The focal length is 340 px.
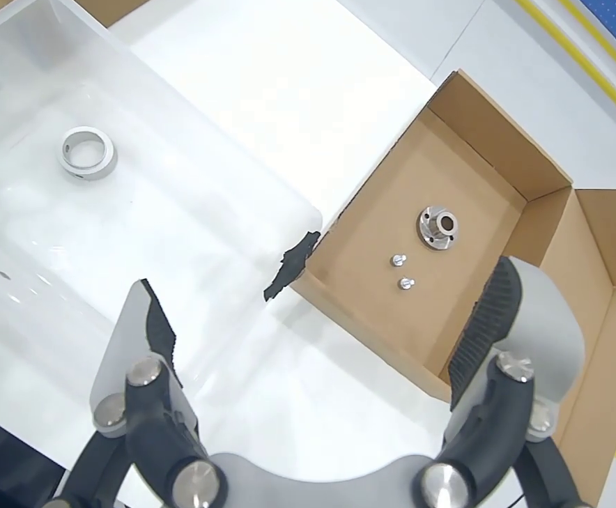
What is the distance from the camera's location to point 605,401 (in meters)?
0.41

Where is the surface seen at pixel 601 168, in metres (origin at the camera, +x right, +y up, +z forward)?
(1.334, 0.378, 1.389)

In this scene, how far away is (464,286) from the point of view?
16.01 inches

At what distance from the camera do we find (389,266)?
38.7 centimetres

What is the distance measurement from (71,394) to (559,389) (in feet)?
1.16

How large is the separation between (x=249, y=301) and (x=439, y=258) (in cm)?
23.1

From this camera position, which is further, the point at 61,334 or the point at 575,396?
the point at 575,396

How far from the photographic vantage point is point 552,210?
402 mm

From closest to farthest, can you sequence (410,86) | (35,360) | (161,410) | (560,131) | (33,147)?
1. (161,410)
2. (35,360)
3. (33,147)
4. (410,86)
5. (560,131)

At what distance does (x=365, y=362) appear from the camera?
362 millimetres

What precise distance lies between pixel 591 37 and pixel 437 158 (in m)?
1.88

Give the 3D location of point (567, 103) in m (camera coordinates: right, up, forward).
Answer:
(1.188, 0.683, 1.402)

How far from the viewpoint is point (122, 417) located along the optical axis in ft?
0.26

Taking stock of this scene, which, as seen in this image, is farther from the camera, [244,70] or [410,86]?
[410,86]

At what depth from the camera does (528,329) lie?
0.257 ft

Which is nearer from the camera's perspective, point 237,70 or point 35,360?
point 35,360

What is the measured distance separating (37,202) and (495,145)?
517 millimetres

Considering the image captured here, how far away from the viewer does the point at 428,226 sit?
0.40 meters

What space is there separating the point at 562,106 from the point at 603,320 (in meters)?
1.40

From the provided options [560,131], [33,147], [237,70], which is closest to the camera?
[33,147]

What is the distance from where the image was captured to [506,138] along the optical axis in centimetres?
40.6

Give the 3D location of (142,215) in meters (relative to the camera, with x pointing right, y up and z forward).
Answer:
(-0.162, 0.034, 0.337)

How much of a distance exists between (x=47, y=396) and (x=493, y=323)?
351 mm
